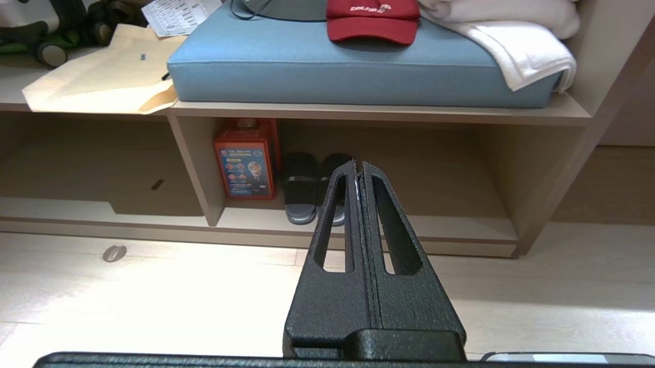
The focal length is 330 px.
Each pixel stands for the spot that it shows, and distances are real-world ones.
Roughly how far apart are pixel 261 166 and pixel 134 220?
0.383 meters

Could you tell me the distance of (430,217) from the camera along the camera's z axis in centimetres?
88.8

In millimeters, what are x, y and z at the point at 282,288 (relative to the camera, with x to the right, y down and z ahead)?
(-116, 253, 818)

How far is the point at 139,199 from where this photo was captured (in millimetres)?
944

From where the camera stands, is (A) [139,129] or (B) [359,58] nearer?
(B) [359,58]

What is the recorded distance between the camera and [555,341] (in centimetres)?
71.9

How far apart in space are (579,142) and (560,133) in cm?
5.8

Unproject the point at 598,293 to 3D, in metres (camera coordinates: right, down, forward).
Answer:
(0.657, 0.262, 0.801)

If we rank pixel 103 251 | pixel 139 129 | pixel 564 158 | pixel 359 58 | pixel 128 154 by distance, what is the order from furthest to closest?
pixel 139 129 → pixel 128 154 → pixel 103 251 → pixel 564 158 → pixel 359 58

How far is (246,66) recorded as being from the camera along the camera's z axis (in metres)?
0.596

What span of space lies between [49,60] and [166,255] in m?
0.535

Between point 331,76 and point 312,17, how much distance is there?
0.181m

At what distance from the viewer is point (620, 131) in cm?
116.8

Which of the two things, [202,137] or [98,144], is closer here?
[202,137]

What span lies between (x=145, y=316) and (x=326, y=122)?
810 millimetres

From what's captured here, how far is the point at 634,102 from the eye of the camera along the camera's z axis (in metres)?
1.093

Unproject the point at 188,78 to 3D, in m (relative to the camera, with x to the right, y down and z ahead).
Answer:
(-0.262, -0.200, 0.615)

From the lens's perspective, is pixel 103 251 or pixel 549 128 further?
pixel 103 251

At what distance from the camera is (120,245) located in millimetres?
914

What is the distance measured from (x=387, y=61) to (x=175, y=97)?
414 mm

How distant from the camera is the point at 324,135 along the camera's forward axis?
1.168 metres

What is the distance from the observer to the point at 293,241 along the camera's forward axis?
883mm

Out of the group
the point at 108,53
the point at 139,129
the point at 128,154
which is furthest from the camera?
the point at 139,129
